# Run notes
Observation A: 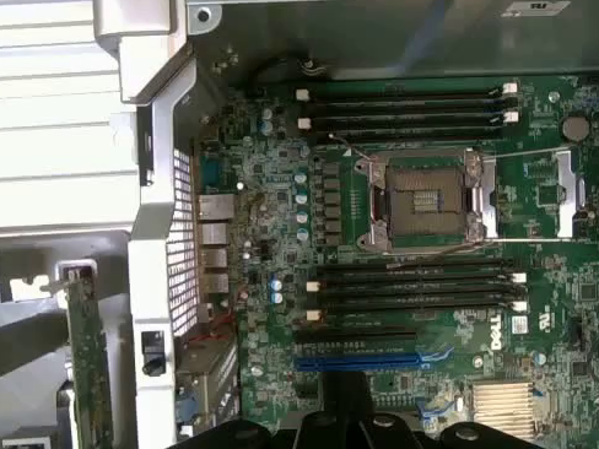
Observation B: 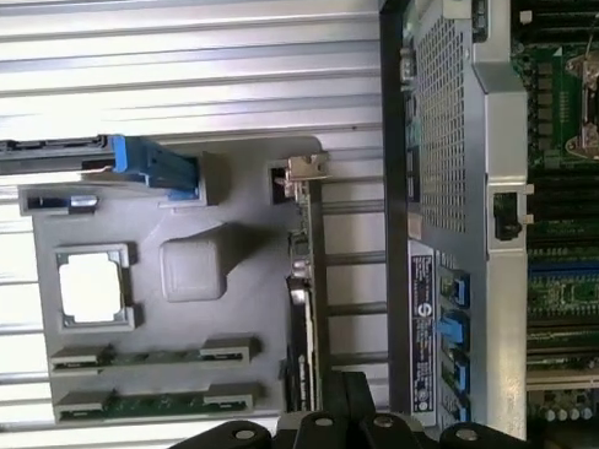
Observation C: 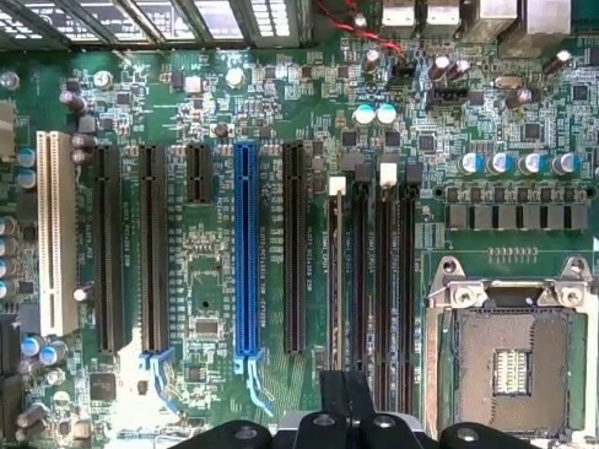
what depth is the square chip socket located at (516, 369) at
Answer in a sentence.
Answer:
The scene depth at the square chip socket located at (516, 369) is 20.7 cm.
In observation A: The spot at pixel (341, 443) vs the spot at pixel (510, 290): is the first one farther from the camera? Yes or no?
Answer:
No.
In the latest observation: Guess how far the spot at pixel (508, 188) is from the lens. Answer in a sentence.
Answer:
From where the picture was taken, the spot at pixel (508, 188) is about 20.8 cm away.
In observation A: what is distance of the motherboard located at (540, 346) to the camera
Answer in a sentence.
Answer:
From where the picture was taken, the motherboard located at (540, 346) is about 35.2 cm away.
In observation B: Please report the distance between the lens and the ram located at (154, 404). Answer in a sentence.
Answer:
From where the picture was taken, the ram located at (154, 404) is about 35.8 cm away.
